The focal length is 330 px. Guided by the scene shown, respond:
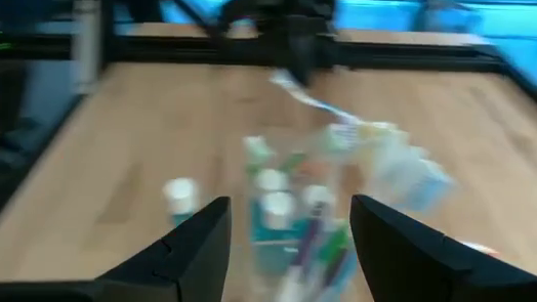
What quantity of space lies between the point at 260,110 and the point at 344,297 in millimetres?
292

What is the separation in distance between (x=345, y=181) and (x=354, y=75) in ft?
0.854

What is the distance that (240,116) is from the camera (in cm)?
48.7

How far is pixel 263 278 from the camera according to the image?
0.302m

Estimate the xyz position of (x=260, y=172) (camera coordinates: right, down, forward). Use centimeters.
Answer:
(-0.7, 1.8, 27.6)

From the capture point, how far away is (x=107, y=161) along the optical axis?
0.407 m

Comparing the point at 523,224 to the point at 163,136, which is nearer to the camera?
the point at 523,224

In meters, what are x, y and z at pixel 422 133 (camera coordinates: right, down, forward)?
(0.219, -0.025, 0.475)

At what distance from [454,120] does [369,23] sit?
2.684 m

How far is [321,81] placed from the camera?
0.569m

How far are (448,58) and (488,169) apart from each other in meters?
0.294

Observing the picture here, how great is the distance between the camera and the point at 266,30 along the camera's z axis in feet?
1.156

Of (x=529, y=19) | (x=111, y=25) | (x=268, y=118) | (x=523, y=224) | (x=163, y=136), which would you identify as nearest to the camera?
(x=523, y=224)

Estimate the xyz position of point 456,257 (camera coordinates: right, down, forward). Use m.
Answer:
(0.037, 0.021, 0.065)

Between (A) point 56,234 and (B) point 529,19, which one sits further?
(B) point 529,19

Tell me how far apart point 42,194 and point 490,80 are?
715 mm

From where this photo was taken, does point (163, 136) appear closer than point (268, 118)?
Yes

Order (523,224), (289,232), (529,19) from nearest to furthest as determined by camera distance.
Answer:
(289,232), (523,224), (529,19)

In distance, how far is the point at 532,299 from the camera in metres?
0.044

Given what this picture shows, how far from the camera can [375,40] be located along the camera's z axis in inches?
26.89

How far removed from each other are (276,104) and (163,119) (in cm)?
17.1

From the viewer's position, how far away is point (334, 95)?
0.540 meters

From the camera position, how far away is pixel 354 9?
3.118 meters
